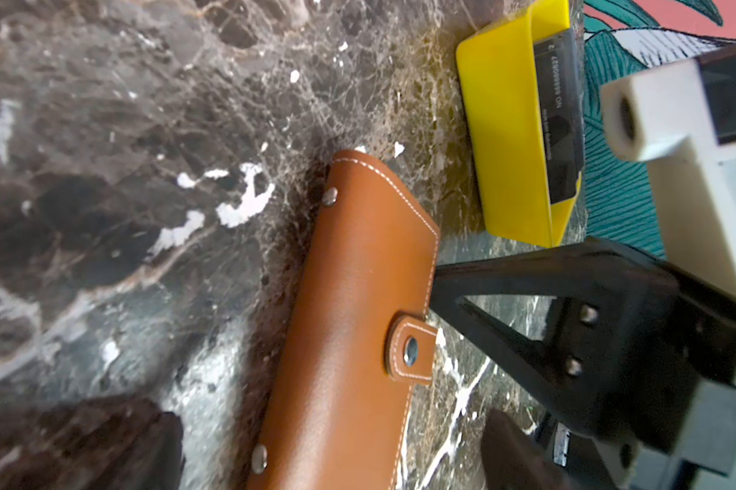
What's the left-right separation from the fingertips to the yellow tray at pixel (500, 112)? 0.095m right
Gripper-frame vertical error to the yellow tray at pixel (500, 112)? 0.036m up
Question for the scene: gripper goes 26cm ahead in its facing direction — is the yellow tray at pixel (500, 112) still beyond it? no
